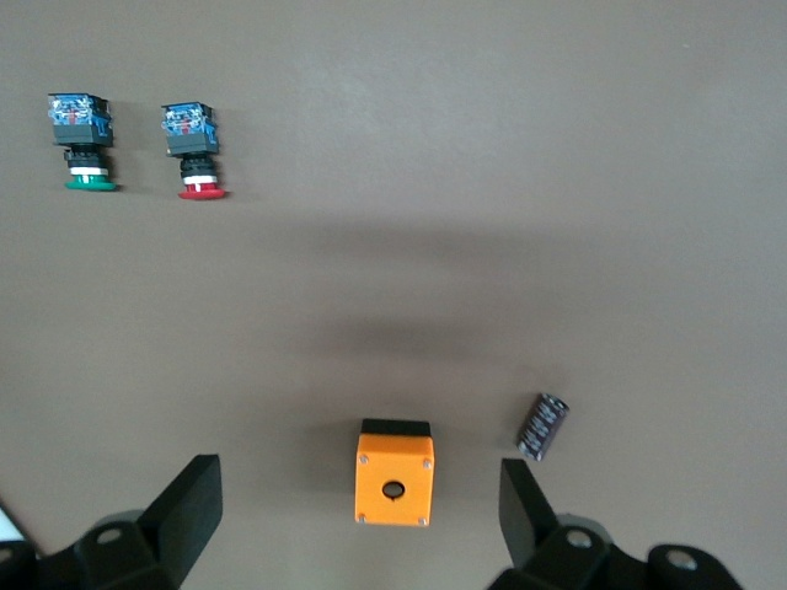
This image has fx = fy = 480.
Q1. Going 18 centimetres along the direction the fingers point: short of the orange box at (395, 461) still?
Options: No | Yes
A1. Yes

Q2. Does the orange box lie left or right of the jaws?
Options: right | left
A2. right

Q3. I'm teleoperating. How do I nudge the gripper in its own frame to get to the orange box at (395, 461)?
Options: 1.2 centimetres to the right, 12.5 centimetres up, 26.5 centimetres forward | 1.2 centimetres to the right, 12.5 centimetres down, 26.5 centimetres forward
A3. 1.2 centimetres to the right, 12.5 centimetres down, 26.5 centimetres forward

